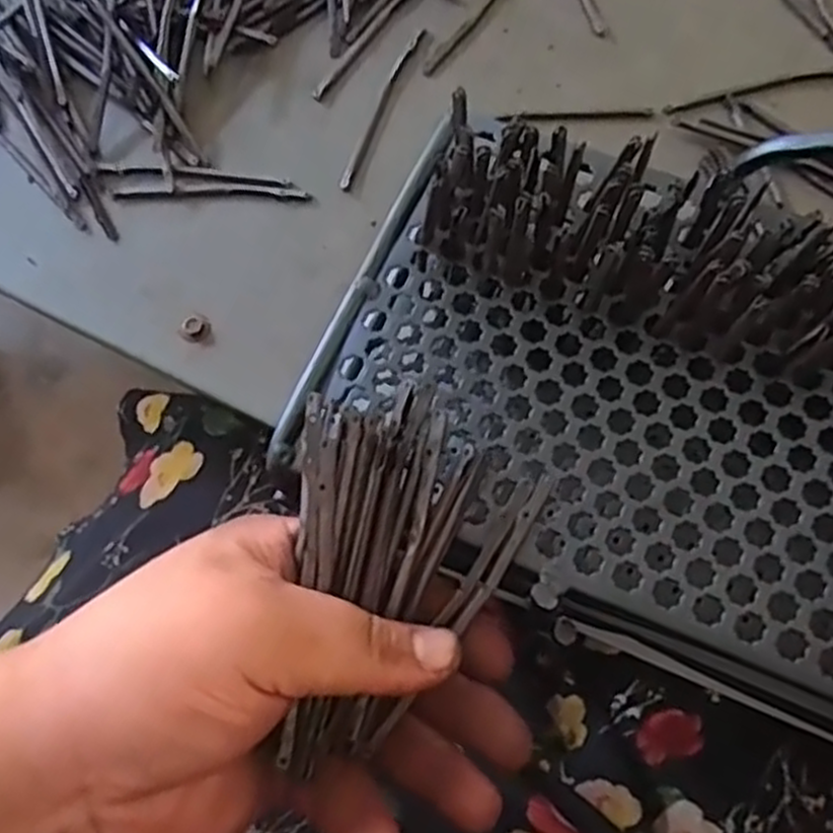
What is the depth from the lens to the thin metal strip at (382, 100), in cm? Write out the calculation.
Edge pixels: (419, 29), (340, 189)
Real size parallel to the image plane ≈ 8.7 cm
Size in the image = sqrt((419 - 340)^2 + (189 - 29)^2) = 178 px
Focal length ≈ 800 px
Distance from the camera = focal length * real size / size in the image = 800 * 8.7 / 178 = 39.1 cm
